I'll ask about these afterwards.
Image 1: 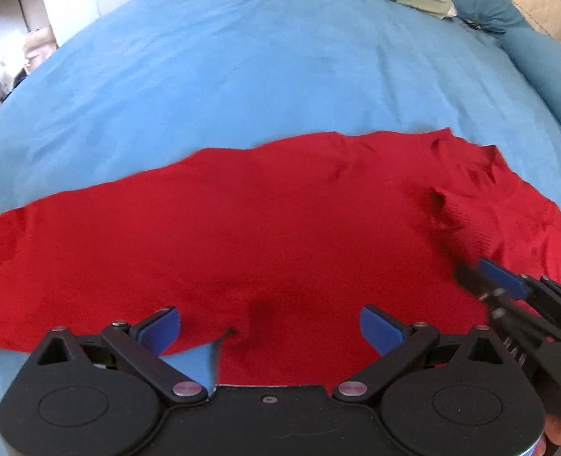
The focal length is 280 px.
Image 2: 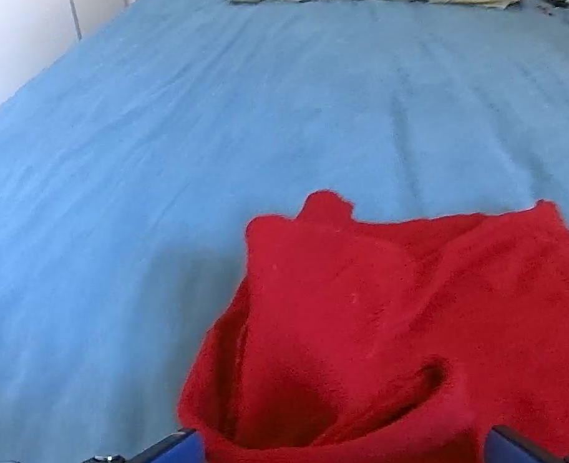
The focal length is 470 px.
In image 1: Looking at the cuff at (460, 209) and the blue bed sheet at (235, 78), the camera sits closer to the cuff.
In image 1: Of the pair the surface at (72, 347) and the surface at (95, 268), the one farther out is the surface at (95, 268).
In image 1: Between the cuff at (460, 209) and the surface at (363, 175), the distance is 9.1 centimetres.
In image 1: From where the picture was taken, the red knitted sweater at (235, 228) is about 18.7 centimetres away.
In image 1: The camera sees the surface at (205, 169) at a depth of 20.7 centimetres.
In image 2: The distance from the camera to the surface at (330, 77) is 54.6 centimetres.
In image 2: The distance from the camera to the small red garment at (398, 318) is 21.9 centimetres.
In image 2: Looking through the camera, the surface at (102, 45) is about 76.5 centimetres away.
